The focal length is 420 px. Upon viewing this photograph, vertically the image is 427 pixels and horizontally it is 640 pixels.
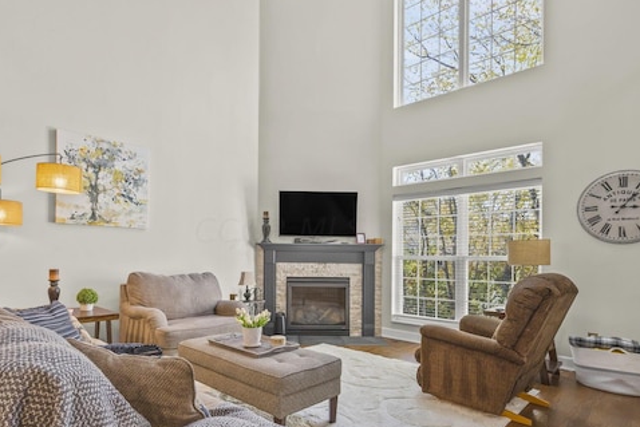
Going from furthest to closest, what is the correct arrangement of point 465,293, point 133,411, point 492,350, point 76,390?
point 465,293, point 492,350, point 133,411, point 76,390

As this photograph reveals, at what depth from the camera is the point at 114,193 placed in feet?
14.1

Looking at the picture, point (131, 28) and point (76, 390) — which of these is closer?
point (76, 390)

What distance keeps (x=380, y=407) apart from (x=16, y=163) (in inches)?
149

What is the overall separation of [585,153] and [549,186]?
44cm

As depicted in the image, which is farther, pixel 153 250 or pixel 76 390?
pixel 153 250

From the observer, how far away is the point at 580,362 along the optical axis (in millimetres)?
3851

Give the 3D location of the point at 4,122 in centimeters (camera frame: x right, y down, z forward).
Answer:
(-286, -83, 356)

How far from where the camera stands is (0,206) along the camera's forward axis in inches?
123

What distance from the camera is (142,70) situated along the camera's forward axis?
4.67 metres

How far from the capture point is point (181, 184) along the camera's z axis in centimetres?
502

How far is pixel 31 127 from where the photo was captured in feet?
12.2

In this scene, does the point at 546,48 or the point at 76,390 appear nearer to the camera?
the point at 76,390

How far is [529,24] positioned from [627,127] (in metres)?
1.67

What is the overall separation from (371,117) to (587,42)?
253 cm

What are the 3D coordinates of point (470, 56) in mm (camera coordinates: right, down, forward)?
(1868, -1963, 5561)

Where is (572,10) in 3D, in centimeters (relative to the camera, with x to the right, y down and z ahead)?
(260, -211, 473)

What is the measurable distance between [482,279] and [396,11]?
12.9ft

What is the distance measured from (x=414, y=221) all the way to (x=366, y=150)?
121 cm

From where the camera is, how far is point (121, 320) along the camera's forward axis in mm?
4051

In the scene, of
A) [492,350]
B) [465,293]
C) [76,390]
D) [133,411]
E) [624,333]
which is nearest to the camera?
[76,390]

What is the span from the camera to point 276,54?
623 centimetres

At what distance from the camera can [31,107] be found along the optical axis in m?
3.74
